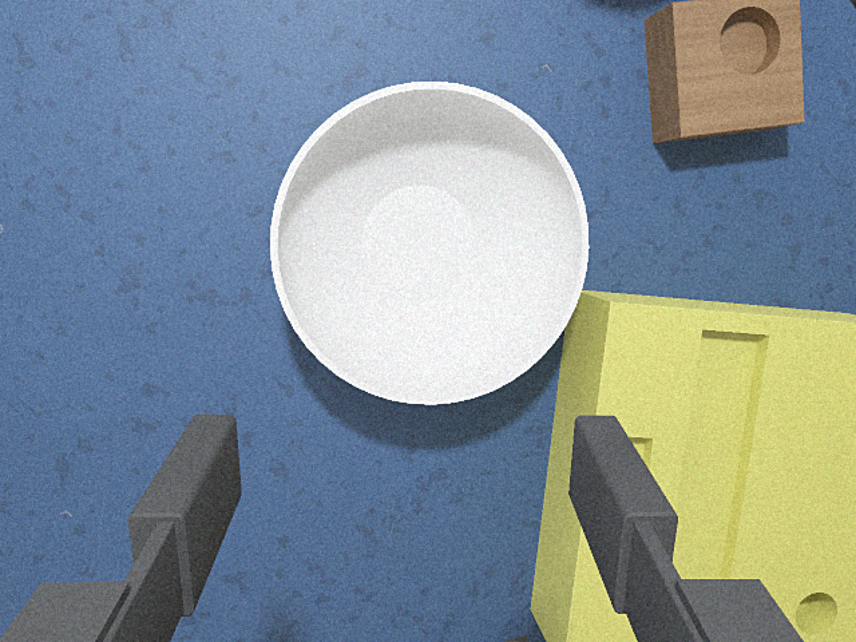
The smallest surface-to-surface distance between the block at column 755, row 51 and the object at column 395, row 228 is 6 centimeters.
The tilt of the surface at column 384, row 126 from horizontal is 56 deg.
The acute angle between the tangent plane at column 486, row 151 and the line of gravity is 41 deg.
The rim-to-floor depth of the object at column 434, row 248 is 5 centimeters.
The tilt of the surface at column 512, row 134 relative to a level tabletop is 72 deg.
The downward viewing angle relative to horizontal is 79 deg.
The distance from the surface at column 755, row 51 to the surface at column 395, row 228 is 19 centimeters.
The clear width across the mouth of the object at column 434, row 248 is 13 centimeters.
